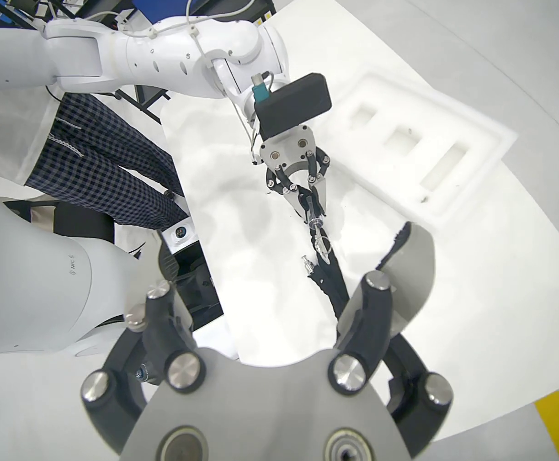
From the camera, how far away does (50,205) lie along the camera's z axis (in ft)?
3.32

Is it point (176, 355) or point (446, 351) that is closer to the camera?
point (176, 355)

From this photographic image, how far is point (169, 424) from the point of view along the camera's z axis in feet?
0.16

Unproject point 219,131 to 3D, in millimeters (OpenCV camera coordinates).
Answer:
(-166, -270, 571)

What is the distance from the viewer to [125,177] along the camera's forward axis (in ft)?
2.54

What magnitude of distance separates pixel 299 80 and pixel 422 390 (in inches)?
8.39

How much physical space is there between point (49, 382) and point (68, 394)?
9.73 inches

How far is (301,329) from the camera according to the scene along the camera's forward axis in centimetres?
43.0

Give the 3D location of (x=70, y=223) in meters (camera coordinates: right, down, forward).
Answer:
(-0.962, -0.032, 0.935)

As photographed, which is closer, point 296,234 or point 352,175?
point 352,175

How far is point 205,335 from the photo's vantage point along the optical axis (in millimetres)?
769

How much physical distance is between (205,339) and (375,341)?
836 millimetres

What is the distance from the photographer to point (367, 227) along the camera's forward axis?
0.41 m

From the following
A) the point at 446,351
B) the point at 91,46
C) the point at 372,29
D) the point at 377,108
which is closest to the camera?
the point at 91,46

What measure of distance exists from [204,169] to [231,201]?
0.13 metres

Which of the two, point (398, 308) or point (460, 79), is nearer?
point (398, 308)

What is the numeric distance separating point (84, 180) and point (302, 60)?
73.6 centimetres

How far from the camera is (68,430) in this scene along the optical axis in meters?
1.38

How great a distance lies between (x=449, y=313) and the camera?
35.2cm

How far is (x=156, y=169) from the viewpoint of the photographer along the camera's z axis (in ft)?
2.98

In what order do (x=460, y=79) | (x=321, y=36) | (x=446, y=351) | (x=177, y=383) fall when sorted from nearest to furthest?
(x=177, y=383) → (x=446, y=351) → (x=321, y=36) → (x=460, y=79)

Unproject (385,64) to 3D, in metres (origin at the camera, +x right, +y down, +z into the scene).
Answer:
(0.231, -0.363, 0.443)

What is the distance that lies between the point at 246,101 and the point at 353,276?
34.4cm
